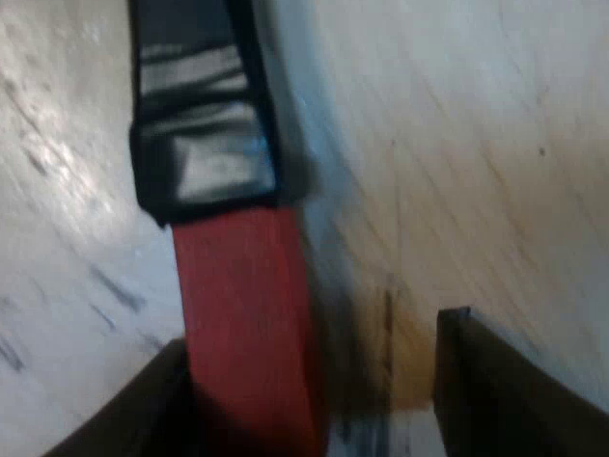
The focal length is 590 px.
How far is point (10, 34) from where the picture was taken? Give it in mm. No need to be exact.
It's 108 mm away.
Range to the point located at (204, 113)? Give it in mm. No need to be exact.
89 mm or so.
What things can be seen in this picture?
A long object with a red part and a black part, a pale wooden-looking surface, and two dark gripper fingertips.
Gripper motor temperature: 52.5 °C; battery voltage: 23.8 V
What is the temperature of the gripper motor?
The gripper motor is at 52.5 °C.
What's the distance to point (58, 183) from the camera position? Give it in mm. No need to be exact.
The depth is 109 mm.
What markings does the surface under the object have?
It has dark streaks and small specks scattered over a pale background.
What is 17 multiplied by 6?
102
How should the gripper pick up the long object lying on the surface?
Grip it gently across its narrow width.
